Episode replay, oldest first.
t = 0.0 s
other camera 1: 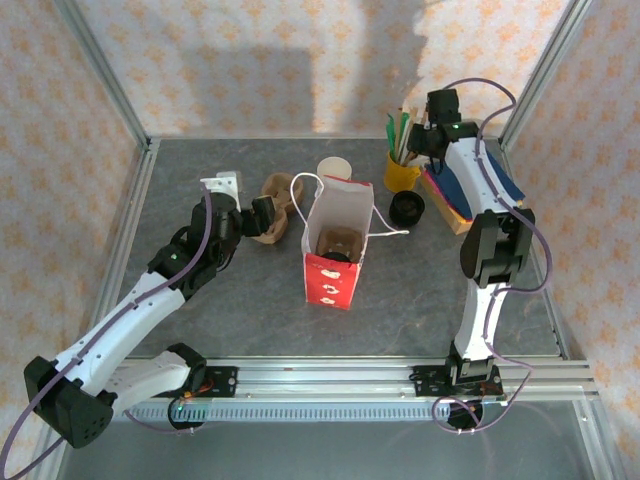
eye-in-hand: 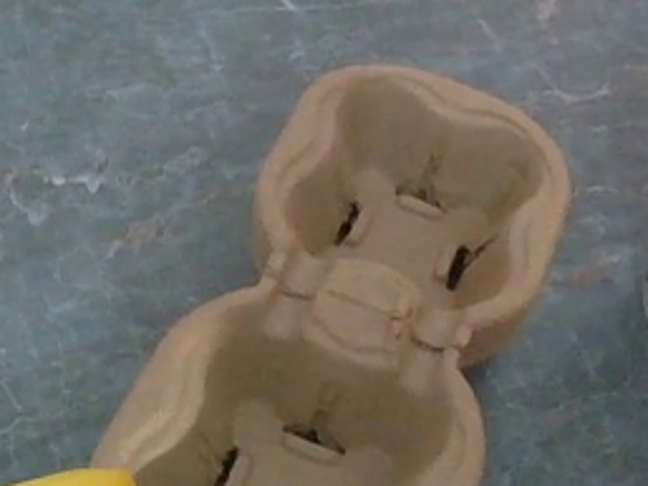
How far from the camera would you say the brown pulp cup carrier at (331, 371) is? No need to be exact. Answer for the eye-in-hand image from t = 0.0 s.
Approximately 33cm.

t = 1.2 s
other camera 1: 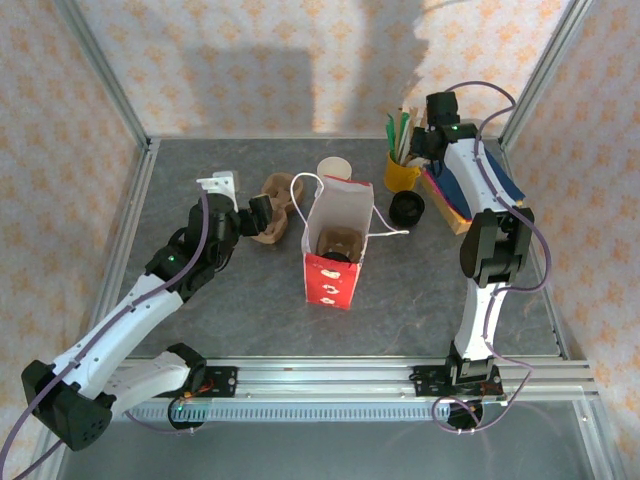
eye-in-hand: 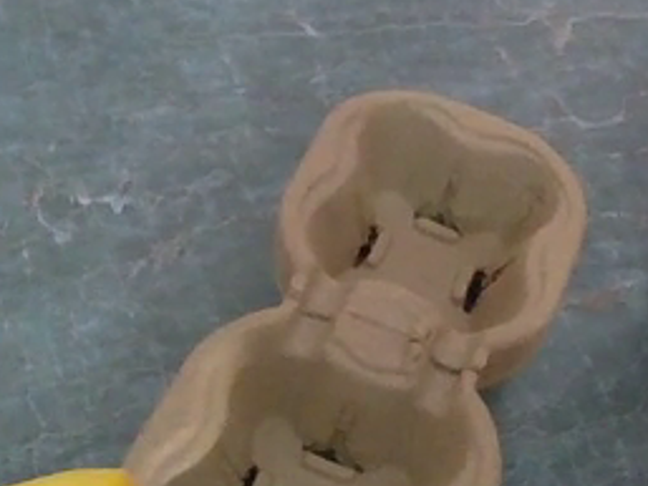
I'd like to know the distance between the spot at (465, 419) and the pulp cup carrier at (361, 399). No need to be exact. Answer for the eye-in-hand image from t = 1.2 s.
Approximately 3cm.

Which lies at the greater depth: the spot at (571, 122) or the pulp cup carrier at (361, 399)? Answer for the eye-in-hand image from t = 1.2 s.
The spot at (571, 122).

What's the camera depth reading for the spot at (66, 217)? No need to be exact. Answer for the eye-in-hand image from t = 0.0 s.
Approximately 41cm.

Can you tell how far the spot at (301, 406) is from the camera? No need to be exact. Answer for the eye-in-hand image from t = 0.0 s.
Approximately 34cm.

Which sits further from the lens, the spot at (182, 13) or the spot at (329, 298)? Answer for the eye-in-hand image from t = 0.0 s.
The spot at (182, 13).

